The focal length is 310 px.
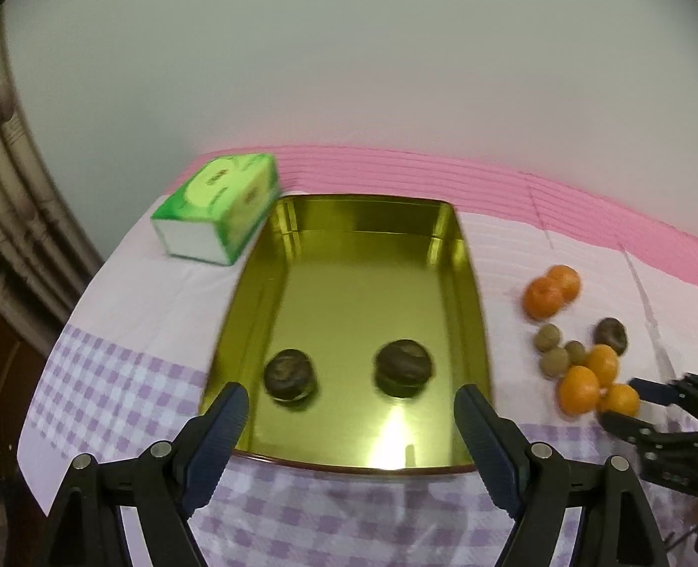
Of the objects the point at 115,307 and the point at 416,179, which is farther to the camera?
the point at 416,179

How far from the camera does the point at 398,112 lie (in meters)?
0.410

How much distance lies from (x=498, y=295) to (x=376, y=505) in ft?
0.715

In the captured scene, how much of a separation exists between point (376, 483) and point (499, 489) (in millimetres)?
141

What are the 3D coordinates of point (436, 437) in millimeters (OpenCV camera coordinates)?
(64, 111, 197)

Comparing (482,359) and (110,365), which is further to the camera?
(110,365)

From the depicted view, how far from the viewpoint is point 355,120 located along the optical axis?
0.439m

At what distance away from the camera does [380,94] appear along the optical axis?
1.292ft

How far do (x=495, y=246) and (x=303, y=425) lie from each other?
27.1 cm

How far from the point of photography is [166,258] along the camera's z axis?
0.325 metres

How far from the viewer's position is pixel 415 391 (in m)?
0.220

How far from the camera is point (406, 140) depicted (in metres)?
0.442

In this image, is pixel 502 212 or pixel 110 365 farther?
pixel 502 212

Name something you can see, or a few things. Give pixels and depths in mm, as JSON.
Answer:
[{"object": "green tissue box", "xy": [217, 206], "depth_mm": 278}, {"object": "gold tin", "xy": [364, 295], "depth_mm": 279}]

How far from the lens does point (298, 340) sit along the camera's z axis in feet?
0.824

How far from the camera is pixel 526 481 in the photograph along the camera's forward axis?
56 mm

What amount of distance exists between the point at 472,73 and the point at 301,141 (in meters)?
0.302

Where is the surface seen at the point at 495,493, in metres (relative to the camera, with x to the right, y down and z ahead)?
(0.041, 0.058, 0.064)
